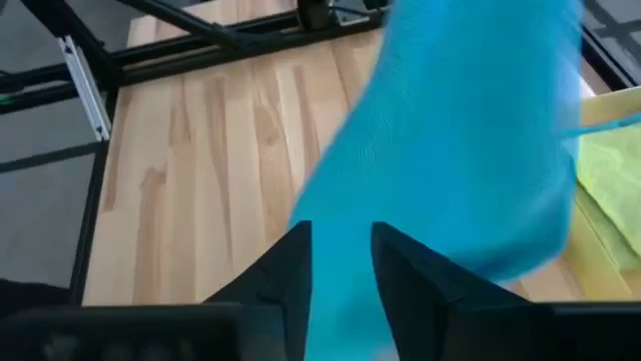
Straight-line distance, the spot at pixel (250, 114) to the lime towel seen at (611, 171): 0.45 metres.
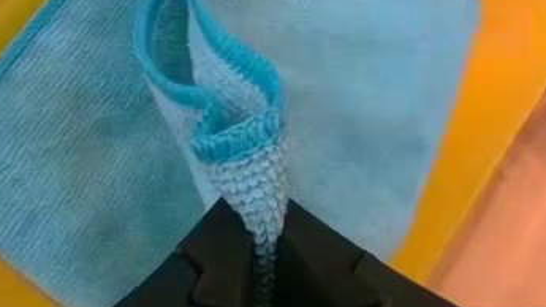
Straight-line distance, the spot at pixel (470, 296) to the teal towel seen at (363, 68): 0.16 metres.
